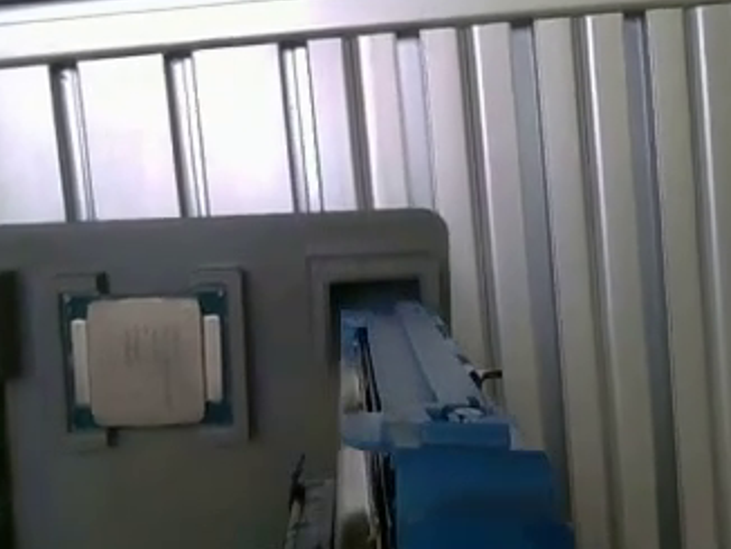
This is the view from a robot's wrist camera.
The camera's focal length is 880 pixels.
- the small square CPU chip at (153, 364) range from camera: 28.7 cm
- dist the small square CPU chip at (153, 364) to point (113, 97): 9.3 cm
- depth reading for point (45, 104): 29.7 cm
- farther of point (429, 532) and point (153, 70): point (153, 70)
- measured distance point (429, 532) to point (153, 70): 23.4 cm
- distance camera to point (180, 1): 29.6 cm
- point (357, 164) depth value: 30.6 cm
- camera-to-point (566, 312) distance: 31.6 cm
